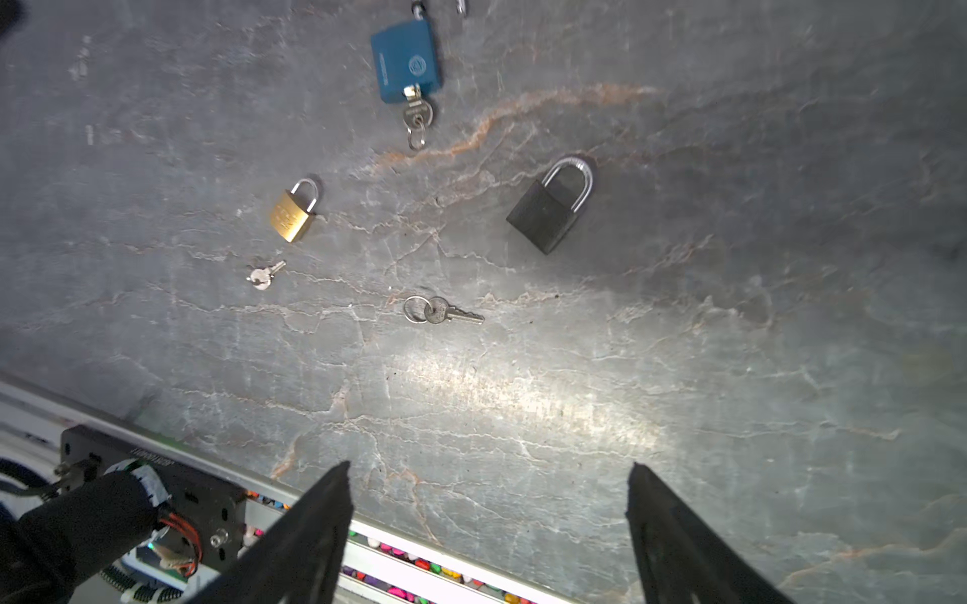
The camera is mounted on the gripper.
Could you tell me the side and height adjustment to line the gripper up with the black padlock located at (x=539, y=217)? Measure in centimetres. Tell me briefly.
About 3.1 centimeters right and 3.6 centimeters up.
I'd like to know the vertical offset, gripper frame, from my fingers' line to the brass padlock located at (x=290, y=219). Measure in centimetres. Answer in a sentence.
Moving 2.4 centimeters up aligns it.
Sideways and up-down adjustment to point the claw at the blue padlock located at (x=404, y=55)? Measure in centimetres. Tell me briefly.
4.7 centimeters left and 11.4 centimeters up.
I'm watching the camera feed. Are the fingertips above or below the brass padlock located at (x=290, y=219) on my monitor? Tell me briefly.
In the shot, the fingertips are below the brass padlock located at (x=290, y=219).
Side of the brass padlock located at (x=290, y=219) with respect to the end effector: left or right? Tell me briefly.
Left!
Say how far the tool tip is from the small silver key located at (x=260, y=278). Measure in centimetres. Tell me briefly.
24.4 centimeters.
